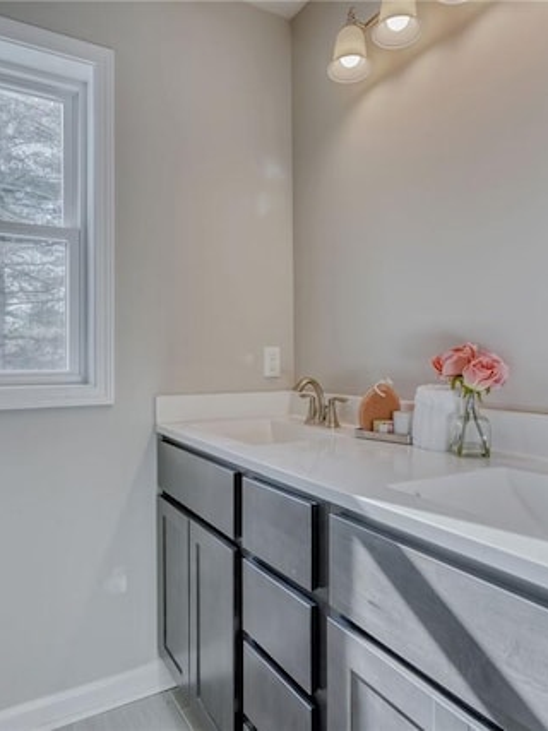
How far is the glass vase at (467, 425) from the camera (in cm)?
126.0
